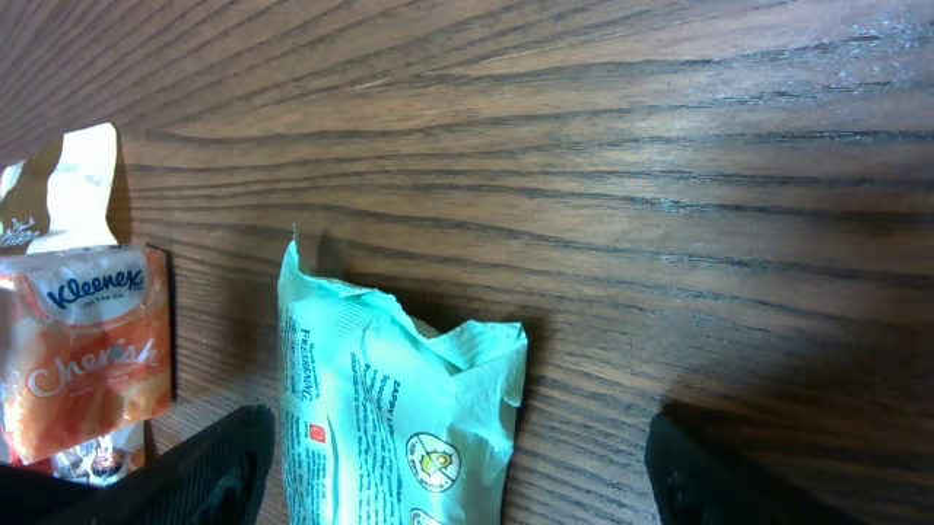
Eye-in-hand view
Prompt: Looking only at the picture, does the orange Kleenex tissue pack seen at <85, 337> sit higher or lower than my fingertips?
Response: higher

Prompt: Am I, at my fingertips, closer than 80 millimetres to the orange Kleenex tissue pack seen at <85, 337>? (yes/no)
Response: no

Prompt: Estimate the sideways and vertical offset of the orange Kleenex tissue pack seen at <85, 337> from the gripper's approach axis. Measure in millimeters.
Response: left 143 / down 29

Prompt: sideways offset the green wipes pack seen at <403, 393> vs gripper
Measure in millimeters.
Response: left 13

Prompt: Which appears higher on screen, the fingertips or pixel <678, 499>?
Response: the fingertips

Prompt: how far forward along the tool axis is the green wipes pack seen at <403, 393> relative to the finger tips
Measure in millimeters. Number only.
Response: 13

